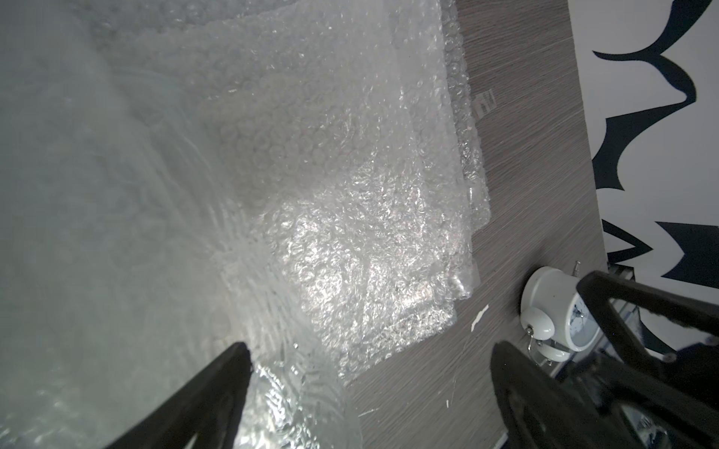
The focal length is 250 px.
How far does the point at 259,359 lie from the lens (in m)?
0.168

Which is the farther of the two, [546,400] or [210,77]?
[210,77]

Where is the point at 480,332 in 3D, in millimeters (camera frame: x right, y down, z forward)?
(129, 124, 284)

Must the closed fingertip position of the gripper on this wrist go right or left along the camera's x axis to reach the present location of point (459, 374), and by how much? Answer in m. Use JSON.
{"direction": "right", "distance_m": 0.101}

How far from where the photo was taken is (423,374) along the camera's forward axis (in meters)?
0.249

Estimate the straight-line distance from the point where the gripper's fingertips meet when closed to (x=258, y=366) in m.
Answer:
0.113

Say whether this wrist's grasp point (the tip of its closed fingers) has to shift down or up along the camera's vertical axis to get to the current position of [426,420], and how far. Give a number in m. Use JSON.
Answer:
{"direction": "down", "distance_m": 0.144}

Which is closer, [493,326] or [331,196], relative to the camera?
[331,196]

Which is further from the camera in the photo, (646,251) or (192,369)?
(646,251)

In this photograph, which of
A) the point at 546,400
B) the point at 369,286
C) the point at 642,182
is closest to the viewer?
the point at 546,400

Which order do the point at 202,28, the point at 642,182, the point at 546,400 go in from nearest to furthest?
the point at 546,400
the point at 202,28
the point at 642,182

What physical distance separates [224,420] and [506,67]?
14.04 inches

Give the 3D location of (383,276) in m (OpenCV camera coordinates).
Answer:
(0.014, 0.046, 0.204)

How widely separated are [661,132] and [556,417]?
0.498 m

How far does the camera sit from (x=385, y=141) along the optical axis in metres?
0.186

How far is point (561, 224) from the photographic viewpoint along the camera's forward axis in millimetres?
348

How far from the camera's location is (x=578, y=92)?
1.159 feet

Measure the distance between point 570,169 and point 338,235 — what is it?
359mm

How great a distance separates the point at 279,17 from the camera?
15.9 cm

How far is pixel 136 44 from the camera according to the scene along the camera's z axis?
132 millimetres

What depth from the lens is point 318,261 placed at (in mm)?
177

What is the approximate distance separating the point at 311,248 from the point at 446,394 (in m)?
0.218

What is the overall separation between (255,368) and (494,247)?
0.257 m

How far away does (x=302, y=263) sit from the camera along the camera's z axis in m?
0.173

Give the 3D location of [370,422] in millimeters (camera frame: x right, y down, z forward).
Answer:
(4, 173, 225)

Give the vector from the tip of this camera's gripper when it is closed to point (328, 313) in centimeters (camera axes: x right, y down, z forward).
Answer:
(-2.8, 1.9, 9.5)

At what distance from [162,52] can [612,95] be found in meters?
0.550
